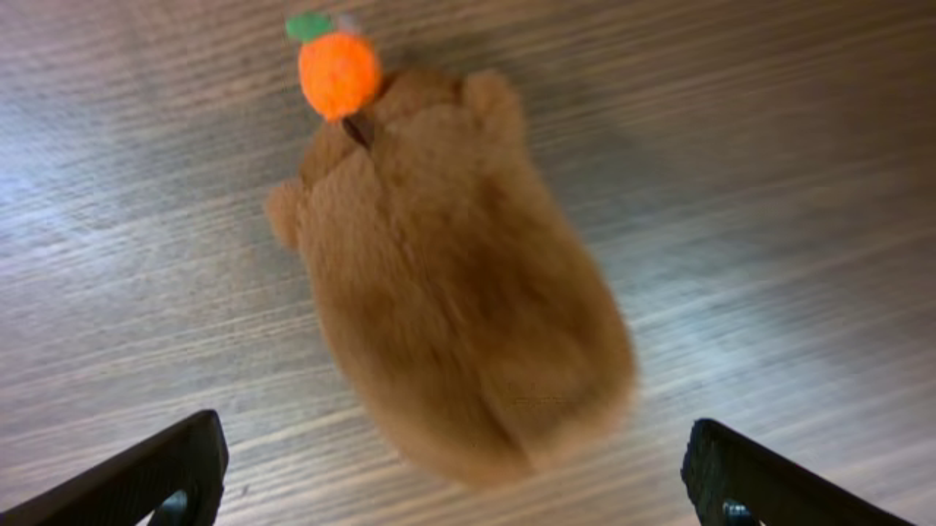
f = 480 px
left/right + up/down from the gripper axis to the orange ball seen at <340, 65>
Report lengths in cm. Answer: Left: 3.1 centimetres; up: 6.7 centimetres.
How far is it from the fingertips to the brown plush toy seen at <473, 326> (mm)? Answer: 22 millimetres.
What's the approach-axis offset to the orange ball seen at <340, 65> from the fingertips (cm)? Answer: 5.3 centimetres.
